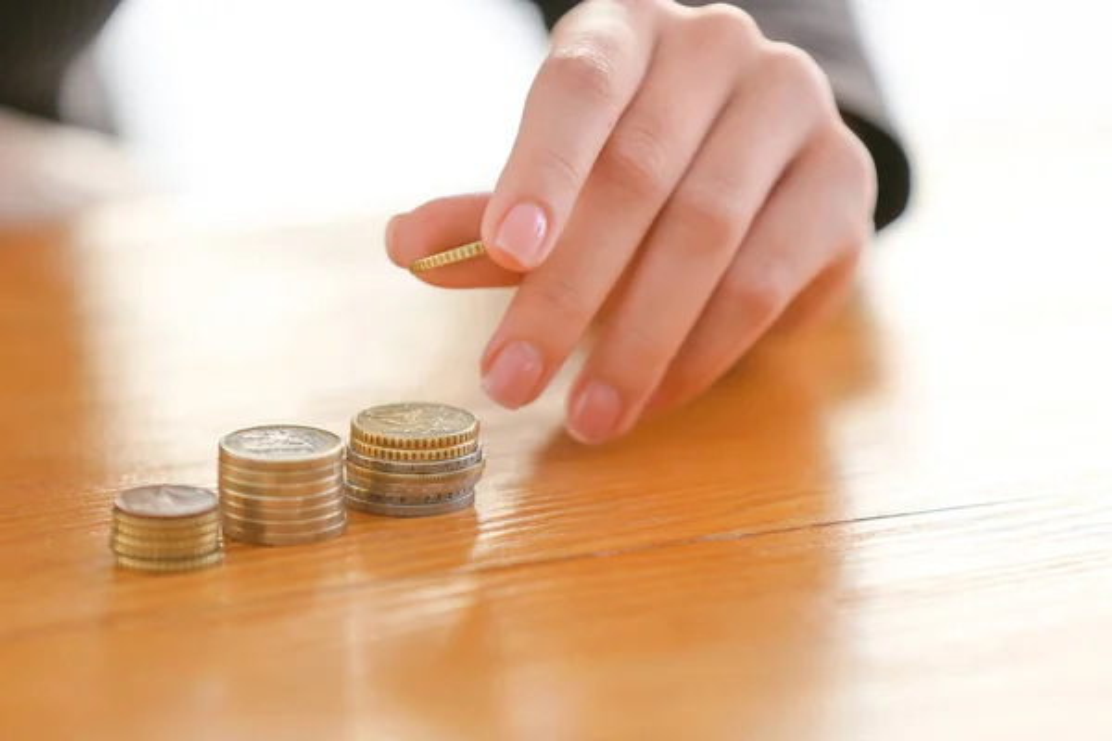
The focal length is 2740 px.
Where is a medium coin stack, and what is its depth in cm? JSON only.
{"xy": [414, 460], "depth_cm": 49.4}
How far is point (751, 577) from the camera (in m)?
0.466
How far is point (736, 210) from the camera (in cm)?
57.5
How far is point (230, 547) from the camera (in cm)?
47.5
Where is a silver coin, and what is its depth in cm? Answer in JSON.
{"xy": [414, 465], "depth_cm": 49.3}
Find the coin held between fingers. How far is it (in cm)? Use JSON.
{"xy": [449, 256], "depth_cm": 53.9}
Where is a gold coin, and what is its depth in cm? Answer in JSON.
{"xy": [412, 478], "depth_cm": 49.2}
